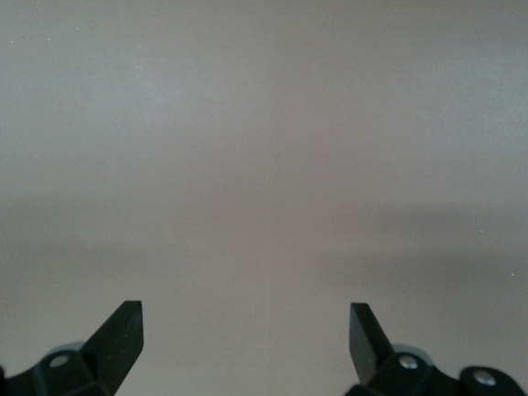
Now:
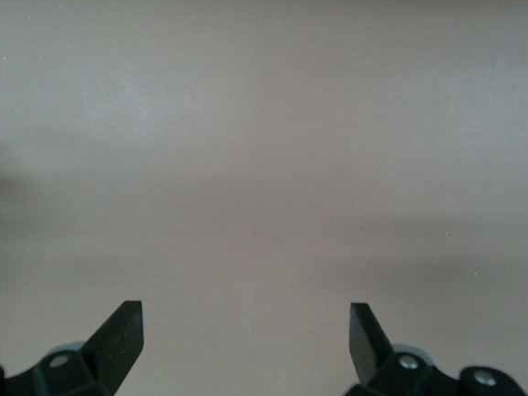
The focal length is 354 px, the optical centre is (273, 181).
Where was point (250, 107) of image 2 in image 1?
[270, 93]
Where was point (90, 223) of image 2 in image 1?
[101, 216]
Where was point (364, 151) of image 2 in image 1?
[393, 141]
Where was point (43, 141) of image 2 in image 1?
[51, 130]
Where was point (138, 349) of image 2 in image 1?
on the gripper
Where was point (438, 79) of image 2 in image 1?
[477, 62]
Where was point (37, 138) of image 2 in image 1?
[45, 126]
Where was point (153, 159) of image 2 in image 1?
[167, 148]
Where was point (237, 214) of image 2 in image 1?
[256, 208]
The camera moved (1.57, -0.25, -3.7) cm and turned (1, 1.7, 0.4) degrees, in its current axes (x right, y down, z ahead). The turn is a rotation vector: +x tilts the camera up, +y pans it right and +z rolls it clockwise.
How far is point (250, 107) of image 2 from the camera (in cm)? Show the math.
Same point in image 1: (270, 93)
Lens distortion: small
Corrected for the turn = (270, 93) rotated by (-1, -1.7, -0.4) degrees = (259, 100)
Parallax in x = 259 − 250 = 9 px, too small to triangulate
Depth by eye ≈ 52.9 cm
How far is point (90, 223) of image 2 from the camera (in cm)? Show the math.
Same point in image 1: (101, 216)
Lens distortion: small
Corrected for the turn = (101, 216) rotated by (-1, -1.7, -0.4) degrees = (88, 224)
Parallax in x = 88 − 90 = -2 px, too small to triangulate
Depth by eye ≈ 55.3 cm
